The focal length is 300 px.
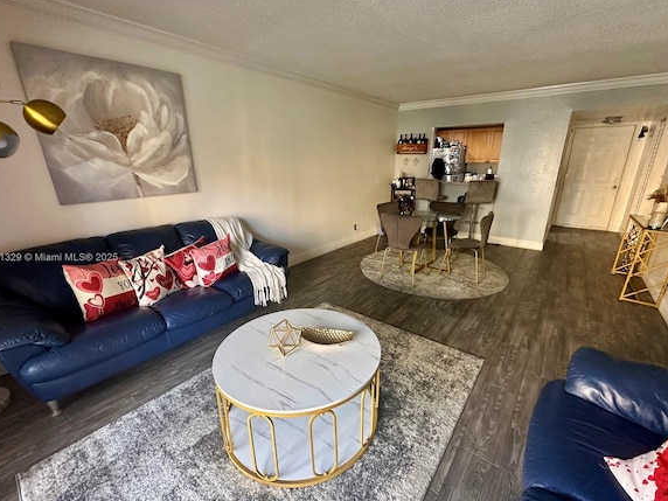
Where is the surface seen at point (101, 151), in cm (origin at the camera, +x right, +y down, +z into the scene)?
(-186, -79, 248)

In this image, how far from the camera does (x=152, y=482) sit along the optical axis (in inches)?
56.2

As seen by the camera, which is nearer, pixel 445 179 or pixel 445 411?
pixel 445 411

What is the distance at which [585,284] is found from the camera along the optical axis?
11.7 ft

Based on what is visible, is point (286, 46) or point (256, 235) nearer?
point (286, 46)

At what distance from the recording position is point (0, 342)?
162 cm

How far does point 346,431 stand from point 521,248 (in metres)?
4.73

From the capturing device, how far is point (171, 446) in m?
1.62

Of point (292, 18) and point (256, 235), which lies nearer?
point (292, 18)

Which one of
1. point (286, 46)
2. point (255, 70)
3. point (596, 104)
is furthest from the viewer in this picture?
point (596, 104)

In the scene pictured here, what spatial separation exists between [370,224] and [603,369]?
471cm

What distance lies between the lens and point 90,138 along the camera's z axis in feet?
7.92

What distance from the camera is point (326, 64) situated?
11.0ft

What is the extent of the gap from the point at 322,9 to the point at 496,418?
2.91 m

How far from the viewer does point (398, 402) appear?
187 centimetres

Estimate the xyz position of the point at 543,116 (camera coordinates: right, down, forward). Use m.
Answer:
(3.14, -2.00, 4.43)

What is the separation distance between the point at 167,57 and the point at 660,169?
23.8 ft

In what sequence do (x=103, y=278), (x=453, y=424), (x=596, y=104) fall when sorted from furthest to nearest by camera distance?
1. (x=596, y=104)
2. (x=103, y=278)
3. (x=453, y=424)

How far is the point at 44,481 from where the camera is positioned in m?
1.46

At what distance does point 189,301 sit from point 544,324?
3130 mm

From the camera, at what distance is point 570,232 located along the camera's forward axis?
5.95m

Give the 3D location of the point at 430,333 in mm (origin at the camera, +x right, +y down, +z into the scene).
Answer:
(865, 744, 2624)

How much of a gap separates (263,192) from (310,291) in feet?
4.52
